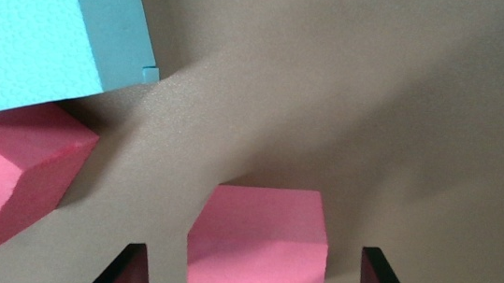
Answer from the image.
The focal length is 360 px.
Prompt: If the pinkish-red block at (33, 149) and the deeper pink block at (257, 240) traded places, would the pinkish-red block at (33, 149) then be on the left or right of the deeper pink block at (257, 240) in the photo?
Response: Right

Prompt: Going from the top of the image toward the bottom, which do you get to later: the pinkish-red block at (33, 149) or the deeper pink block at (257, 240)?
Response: The deeper pink block

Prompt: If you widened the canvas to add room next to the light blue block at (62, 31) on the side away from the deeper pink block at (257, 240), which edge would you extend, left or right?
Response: Left

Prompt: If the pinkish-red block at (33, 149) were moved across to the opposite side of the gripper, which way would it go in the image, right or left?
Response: Right

